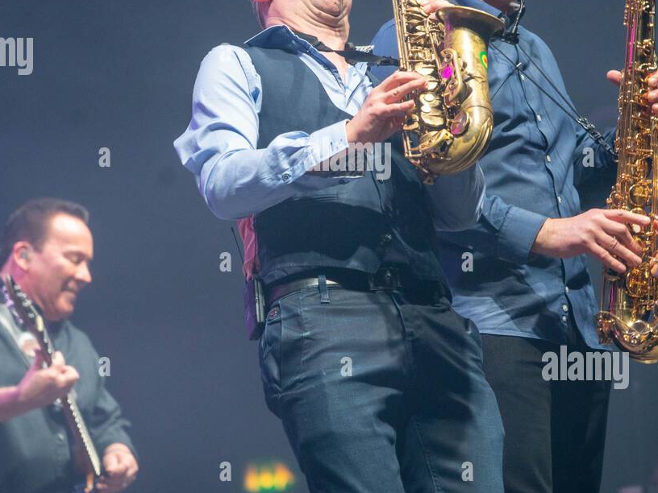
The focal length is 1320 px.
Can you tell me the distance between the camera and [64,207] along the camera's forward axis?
385 centimetres

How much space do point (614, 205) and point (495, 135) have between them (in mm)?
456

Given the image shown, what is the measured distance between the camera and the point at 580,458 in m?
3.33

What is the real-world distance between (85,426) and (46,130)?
88 centimetres

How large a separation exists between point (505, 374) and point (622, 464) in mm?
1468

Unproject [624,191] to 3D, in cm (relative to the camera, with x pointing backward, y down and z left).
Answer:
(-361, -15, -81)

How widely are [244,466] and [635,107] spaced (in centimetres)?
149

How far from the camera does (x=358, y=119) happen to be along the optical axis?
2864 millimetres

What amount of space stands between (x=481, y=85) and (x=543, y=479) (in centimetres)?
96

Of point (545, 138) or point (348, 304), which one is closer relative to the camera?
point (348, 304)

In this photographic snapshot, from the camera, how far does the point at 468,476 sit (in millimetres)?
2910

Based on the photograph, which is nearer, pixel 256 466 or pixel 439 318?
pixel 439 318

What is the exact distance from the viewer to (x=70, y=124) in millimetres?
3934

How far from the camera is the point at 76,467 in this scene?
3685 mm

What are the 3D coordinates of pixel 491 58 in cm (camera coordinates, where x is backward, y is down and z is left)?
(-350, -50, -43)

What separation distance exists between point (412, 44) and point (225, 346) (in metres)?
1.21

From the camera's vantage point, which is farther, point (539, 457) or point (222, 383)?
point (222, 383)

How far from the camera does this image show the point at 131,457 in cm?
372

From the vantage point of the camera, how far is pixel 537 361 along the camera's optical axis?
10.7 ft

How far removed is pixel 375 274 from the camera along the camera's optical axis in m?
2.94

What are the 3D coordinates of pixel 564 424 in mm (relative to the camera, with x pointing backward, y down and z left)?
(-3332, 449, -591)
